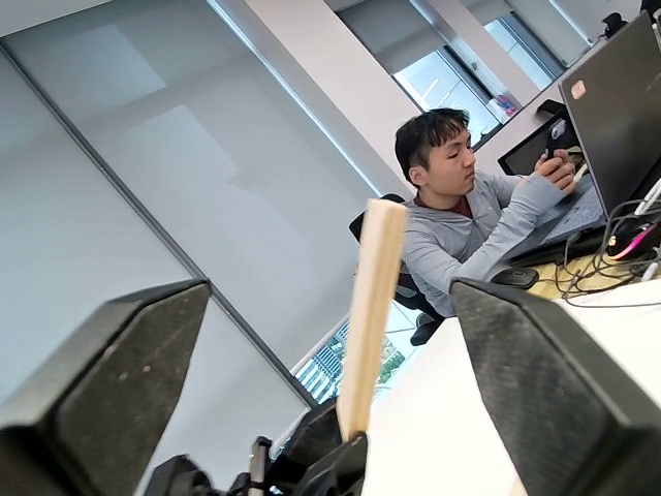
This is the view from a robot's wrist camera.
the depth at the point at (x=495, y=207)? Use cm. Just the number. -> 99.4
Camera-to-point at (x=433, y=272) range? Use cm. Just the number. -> 86.9
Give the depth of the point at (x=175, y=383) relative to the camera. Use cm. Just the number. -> 7.5
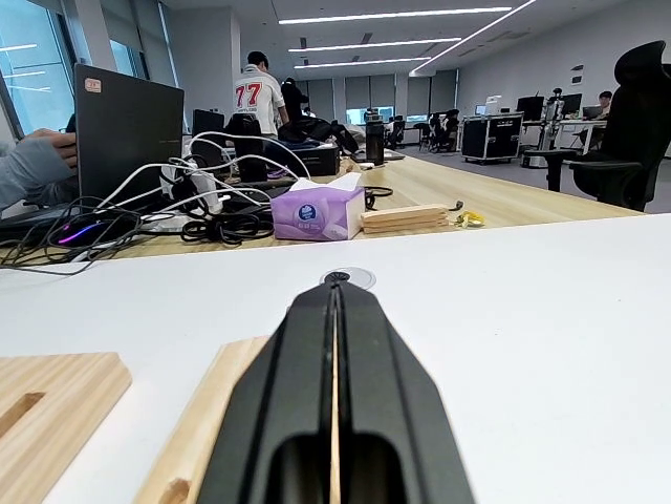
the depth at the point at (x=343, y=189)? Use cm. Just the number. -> 47.1
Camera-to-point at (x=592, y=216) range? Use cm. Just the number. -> 48.4
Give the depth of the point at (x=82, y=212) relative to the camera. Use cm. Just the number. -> 52.0
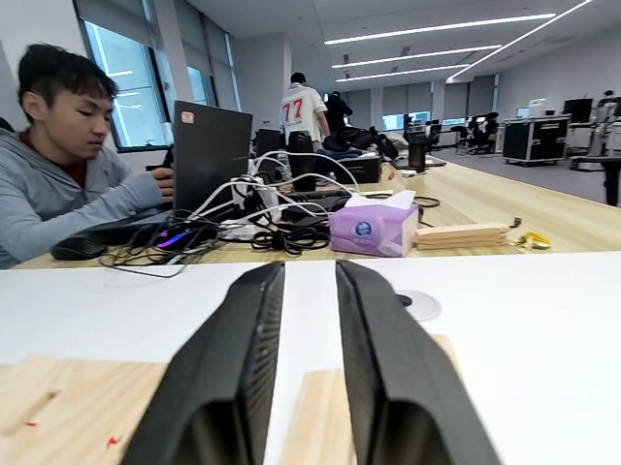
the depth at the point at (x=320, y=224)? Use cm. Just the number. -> 55.7
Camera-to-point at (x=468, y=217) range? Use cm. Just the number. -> 61.2
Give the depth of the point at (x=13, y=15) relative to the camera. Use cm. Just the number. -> 117.0
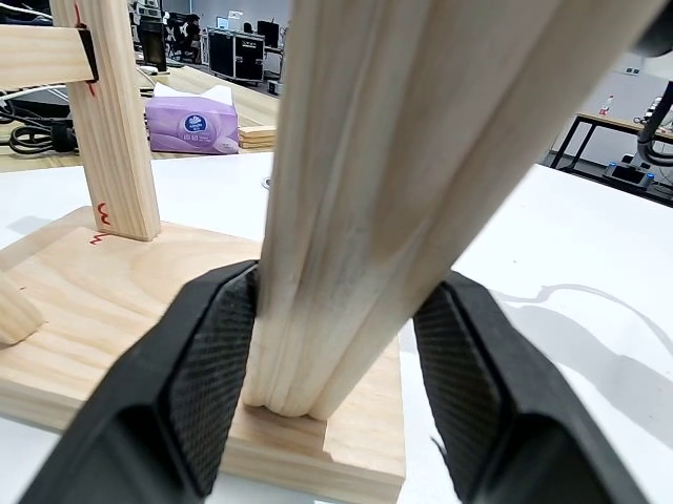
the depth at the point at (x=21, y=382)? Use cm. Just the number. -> 12.5
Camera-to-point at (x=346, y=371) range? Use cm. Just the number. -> 10.1
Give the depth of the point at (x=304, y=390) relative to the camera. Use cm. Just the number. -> 11.0
